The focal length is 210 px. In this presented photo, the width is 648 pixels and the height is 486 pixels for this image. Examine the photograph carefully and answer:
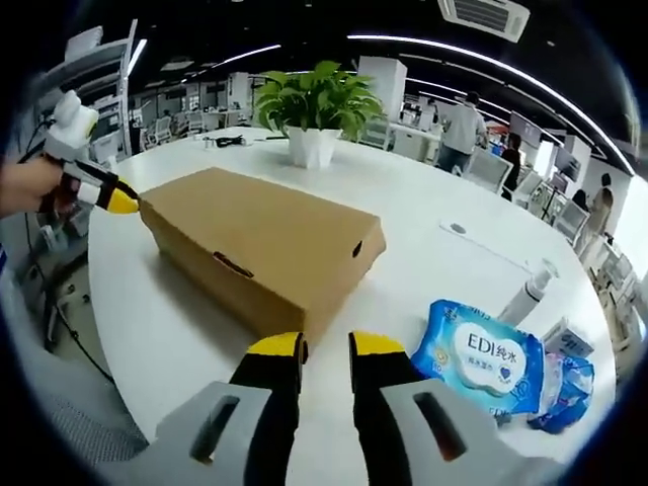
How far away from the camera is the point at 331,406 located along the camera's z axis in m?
0.148

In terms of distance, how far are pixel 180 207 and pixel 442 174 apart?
3.044 feet

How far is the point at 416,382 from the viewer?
2.38 inches

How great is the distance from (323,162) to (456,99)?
21.402 ft

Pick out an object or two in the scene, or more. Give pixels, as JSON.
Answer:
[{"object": "white pump bottle", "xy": [530, 297]}, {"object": "plant", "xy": [314, 111]}]

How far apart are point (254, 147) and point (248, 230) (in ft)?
2.663

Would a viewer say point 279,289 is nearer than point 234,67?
Yes

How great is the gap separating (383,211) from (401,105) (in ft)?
19.536

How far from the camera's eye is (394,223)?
0.411m

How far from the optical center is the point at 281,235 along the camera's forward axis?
0.173 meters

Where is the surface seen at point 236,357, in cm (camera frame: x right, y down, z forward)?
(-8.9, 11.9, 17.6)

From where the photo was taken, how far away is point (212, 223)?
0.575 ft

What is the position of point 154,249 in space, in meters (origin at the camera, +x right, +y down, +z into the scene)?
(-0.295, 0.018, 0.281)

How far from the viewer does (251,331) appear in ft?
0.669

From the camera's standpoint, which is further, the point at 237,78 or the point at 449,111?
the point at 237,78

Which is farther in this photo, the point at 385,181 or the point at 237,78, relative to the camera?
the point at 237,78

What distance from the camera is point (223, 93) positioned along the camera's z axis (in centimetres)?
505.1

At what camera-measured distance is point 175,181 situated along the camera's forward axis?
0.245m
